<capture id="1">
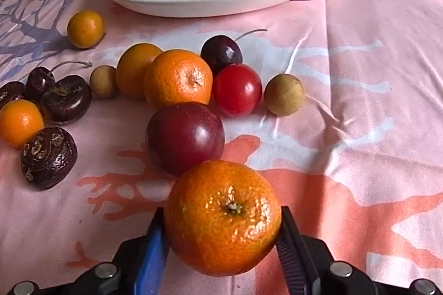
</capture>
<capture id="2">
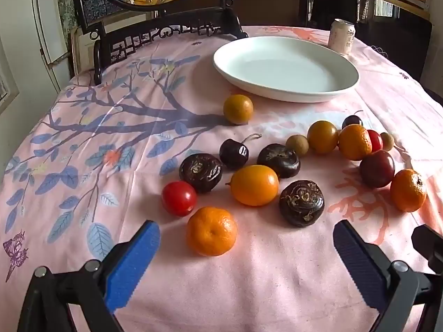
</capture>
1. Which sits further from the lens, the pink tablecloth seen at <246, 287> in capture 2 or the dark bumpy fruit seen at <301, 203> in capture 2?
The dark bumpy fruit.
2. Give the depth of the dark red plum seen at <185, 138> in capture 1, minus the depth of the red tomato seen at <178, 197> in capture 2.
-3.2 centimeters.
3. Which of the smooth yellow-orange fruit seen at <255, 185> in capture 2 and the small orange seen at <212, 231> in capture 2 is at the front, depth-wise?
The small orange.
